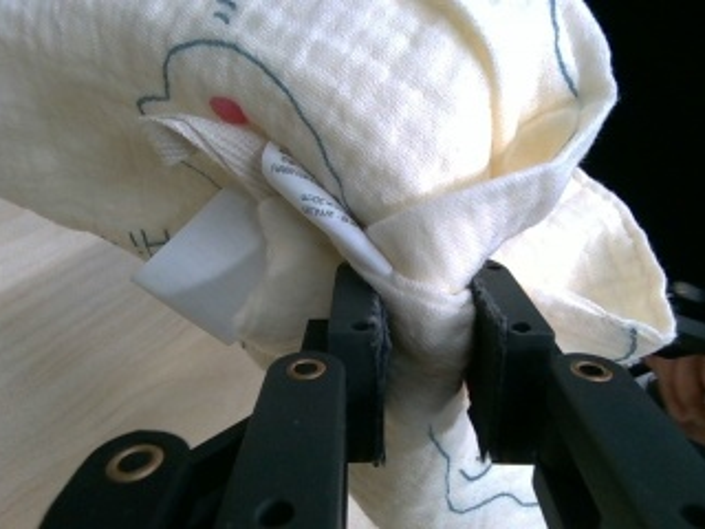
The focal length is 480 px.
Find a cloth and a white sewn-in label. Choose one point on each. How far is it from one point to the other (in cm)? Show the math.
Cloth: pixel (432, 104), depth ≈ 8.6 cm
White sewn-in label: pixel (289, 179), depth ≈ 8.9 cm
Offset across the image ≈ 2.9 cm
Depth offset = 8.9 - 8.6 = 0.3 cm
Straight-line distance = sqrt(offset across the image^2 + depth offset^2) = sqrt(2.9^2 + 0.3^2) = 2.9 cm
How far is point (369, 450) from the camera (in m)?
0.081
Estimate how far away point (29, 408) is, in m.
0.160
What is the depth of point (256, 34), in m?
0.084
